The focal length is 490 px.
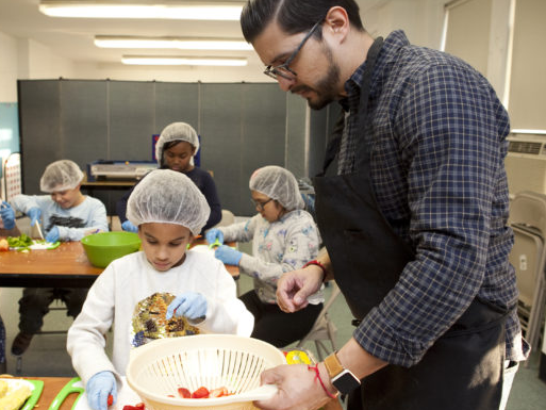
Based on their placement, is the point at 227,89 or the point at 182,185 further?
the point at 227,89

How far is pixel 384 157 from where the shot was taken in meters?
0.99

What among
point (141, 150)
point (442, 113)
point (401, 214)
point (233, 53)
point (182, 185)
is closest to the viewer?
point (442, 113)

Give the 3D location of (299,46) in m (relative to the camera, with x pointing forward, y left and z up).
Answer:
(1.05, -0.06, 0.34)

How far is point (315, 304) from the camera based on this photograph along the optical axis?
2637 mm

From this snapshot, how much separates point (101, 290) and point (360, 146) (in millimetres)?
1085

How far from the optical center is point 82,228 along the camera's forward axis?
3316 millimetres

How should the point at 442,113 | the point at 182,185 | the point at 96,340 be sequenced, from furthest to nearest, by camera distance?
the point at 182,185 → the point at 96,340 → the point at 442,113

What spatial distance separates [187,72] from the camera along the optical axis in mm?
12674

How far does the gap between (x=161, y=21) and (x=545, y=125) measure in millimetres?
5464

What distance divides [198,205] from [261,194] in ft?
3.56

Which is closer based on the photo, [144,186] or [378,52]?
[378,52]

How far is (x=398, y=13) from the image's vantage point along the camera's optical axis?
591 centimetres

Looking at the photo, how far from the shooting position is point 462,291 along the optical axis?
868 millimetres

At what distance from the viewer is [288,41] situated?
3.46 ft

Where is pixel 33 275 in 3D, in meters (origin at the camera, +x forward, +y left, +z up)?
(2.50, 1.24, -0.36)

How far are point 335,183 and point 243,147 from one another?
22.2 ft

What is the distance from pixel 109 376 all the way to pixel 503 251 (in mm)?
1008

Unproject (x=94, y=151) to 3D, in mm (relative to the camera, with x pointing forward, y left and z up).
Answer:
(7511, 2779, 827)

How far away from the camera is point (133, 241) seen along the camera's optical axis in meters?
2.74

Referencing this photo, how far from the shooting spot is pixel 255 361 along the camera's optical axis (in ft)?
3.95

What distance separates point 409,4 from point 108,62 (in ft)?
29.0
